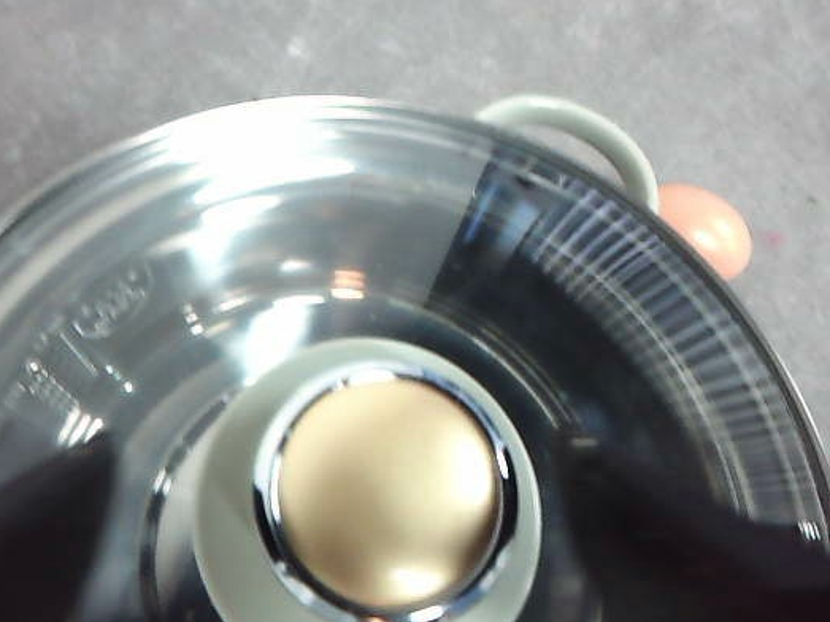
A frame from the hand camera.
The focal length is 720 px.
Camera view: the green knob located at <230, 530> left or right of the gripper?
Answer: left
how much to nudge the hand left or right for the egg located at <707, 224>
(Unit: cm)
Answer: 17.0 cm to the right
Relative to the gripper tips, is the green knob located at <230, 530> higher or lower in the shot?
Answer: lower
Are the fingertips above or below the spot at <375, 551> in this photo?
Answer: above
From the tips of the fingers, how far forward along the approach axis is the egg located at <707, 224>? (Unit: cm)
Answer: roughly 20.7 cm
